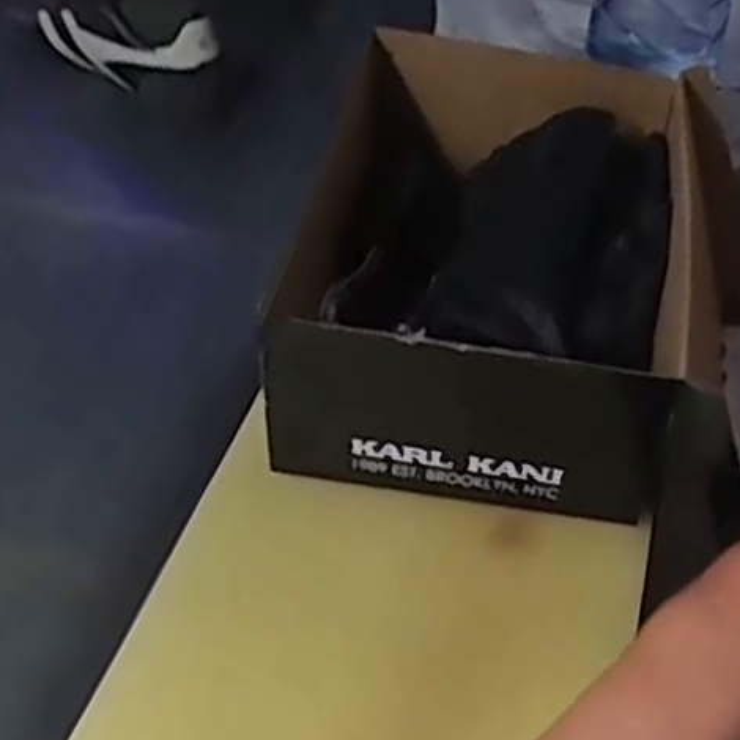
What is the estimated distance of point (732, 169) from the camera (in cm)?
91.4

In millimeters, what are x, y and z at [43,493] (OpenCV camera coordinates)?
(-220, 88, 742)

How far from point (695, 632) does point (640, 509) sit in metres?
0.307

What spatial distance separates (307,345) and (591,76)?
0.351m

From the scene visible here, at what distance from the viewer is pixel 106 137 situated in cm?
121.5

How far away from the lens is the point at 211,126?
120.8 cm

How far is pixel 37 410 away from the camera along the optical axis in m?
0.806

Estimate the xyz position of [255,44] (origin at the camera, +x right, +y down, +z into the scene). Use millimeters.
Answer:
(-128, -376, 1371)

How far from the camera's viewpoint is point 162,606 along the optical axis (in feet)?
2.001

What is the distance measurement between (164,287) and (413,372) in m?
0.362

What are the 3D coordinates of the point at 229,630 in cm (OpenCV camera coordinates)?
(-8.3, 15.5, 61.6)

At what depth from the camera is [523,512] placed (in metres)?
0.628

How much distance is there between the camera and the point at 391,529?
0.637m

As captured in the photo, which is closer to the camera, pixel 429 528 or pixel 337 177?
pixel 429 528

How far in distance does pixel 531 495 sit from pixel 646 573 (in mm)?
87

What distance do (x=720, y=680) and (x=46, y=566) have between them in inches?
19.52

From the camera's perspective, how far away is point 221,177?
1.229m

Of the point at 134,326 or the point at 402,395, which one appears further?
the point at 134,326

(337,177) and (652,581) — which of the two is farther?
(337,177)

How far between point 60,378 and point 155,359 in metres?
0.069

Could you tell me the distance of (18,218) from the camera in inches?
35.72
